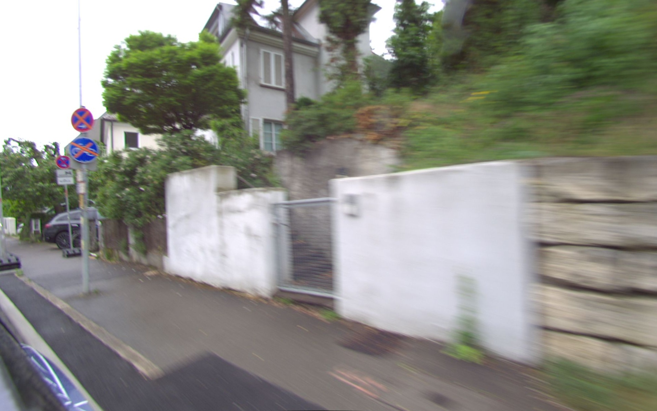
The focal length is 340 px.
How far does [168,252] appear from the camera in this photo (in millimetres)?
6748

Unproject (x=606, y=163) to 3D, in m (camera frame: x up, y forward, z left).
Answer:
(0.28, 2.47, -2.05)

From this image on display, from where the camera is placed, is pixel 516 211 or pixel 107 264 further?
pixel 107 264

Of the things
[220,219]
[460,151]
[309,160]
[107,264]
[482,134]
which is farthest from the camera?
[107,264]

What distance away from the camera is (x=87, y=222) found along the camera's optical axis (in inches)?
419

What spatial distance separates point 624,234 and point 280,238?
3.77 meters

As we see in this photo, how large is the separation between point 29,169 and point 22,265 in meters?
9.26

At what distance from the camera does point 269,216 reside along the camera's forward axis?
4888 mm

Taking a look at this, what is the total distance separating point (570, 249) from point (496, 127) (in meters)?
2.01

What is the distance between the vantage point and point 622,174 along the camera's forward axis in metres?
2.44

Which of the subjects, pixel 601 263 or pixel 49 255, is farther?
pixel 49 255

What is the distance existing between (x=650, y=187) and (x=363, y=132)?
13.1 feet

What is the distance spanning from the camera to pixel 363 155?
587cm

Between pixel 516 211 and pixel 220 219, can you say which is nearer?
pixel 516 211

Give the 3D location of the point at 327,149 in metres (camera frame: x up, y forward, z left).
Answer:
(1.00, 6.38, -0.07)

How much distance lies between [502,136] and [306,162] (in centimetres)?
369

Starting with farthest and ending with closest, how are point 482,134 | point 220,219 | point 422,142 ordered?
point 220,219
point 422,142
point 482,134

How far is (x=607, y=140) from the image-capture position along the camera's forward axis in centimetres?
311

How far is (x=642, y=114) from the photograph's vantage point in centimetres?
315

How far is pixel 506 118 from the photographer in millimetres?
3872

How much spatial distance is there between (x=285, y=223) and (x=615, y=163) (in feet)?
12.1

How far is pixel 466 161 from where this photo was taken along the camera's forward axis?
3.57 m

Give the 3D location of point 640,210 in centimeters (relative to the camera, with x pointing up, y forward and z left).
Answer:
(-4, 237, -219)
